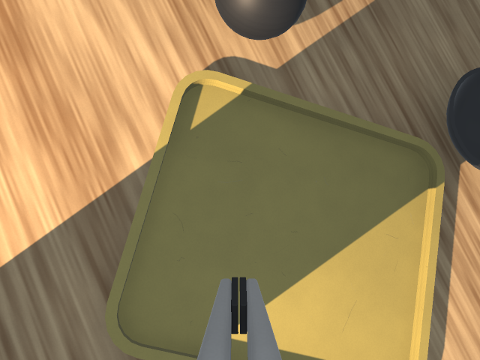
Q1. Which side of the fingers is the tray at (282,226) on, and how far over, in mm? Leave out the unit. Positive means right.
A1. +27

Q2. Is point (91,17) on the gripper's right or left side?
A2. left

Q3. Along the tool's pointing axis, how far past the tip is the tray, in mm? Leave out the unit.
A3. 96

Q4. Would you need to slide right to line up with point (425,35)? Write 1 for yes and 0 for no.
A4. 1

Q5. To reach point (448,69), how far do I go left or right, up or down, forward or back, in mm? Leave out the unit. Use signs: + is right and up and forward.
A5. +162, +59, +192

